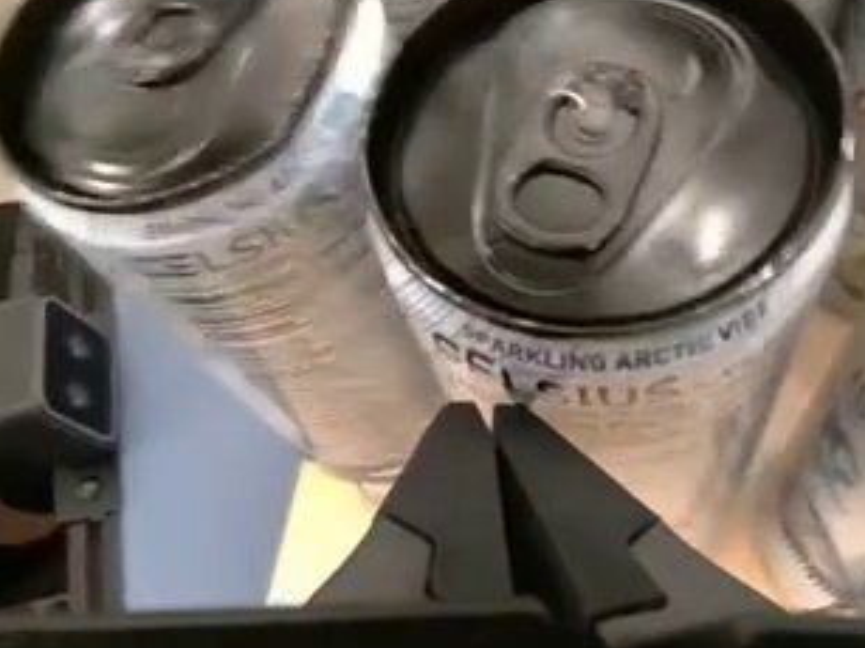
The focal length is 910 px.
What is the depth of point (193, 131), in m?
0.112
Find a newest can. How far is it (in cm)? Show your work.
Pixel: (193, 43)
Edge pixels: (158, 296), (385, 35)
Span in pixels = sqrt((385 - 158)**2 + (296 - 35)**2) = 346 px
Real span ~ 4.6 cm
Depth = focal length * real span / span in pixels = 910 * 4.6 / 346 = 12.1 cm
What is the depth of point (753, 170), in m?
0.094
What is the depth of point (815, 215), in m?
0.090
